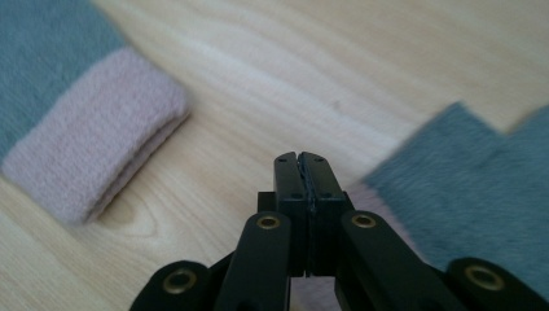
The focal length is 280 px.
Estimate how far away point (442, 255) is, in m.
0.120
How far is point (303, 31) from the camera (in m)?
0.158
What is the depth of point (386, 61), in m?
0.150
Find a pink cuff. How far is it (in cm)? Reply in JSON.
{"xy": [97, 136], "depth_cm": 12.7}
